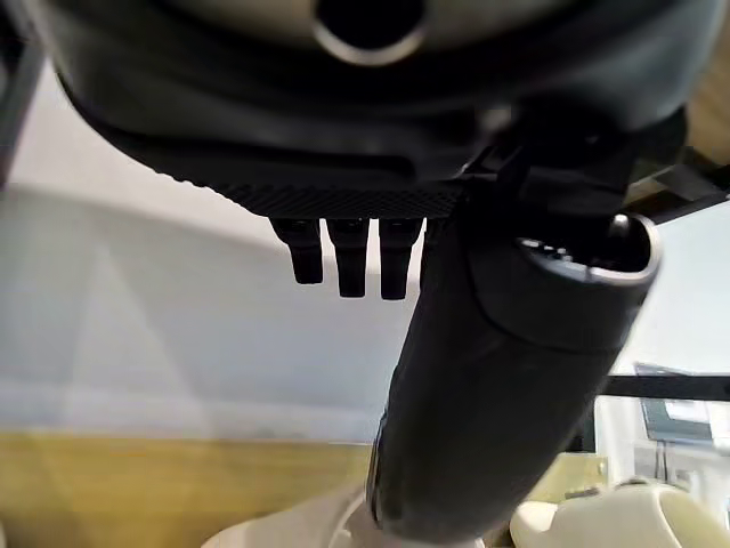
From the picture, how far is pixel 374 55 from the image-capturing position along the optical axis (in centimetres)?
4.2

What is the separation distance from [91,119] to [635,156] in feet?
0.27

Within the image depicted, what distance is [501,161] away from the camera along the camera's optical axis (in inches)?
2.15

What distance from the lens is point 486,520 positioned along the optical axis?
0.09 metres

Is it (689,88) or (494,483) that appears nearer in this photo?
(689,88)

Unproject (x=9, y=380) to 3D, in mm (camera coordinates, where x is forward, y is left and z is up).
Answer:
(221, 242, -61)

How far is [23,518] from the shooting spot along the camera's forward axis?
17.4 cm

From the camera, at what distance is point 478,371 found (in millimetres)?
67

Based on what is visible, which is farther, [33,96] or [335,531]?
[33,96]

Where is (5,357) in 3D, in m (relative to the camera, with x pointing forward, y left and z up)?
(0.222, 0.247, -0.046)

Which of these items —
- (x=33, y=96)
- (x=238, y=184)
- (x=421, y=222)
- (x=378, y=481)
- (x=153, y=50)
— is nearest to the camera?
(x=153, y=50)

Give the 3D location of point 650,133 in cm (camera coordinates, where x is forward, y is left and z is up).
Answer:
(5.0, -4.0, 2.3)

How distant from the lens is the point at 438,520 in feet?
0.30

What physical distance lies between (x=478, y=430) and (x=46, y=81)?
34.5 cm

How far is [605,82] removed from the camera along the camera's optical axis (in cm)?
4.3

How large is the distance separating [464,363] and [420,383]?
13 millimetres

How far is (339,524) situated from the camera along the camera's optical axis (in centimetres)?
14.7

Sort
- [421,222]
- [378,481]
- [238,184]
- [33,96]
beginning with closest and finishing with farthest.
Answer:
[238,184] → [378,481] → [421,222] → [33,96]

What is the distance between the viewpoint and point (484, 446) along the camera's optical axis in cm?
7.5

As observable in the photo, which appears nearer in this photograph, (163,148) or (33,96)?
(163,148)

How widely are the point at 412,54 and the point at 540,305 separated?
0.04 metres

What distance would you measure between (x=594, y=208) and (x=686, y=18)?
0.98 inches

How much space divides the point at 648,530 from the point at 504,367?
0.821 feet
